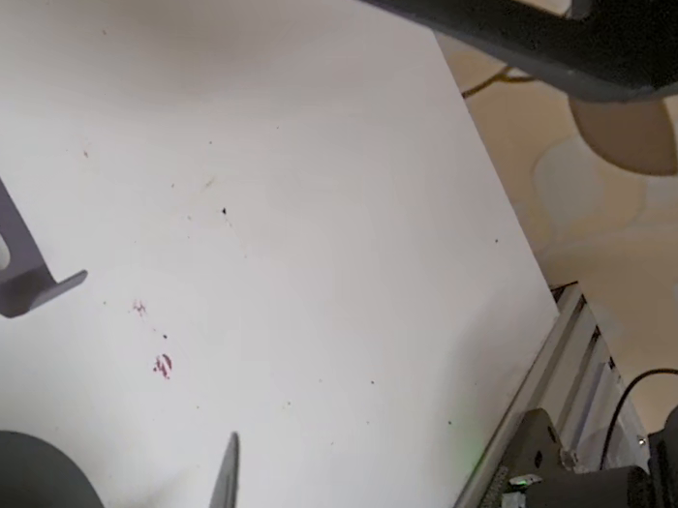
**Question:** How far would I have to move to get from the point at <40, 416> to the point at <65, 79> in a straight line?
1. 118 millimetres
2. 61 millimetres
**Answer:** 1. 118 millimetres

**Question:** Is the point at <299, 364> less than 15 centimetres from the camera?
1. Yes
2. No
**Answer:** 2. No

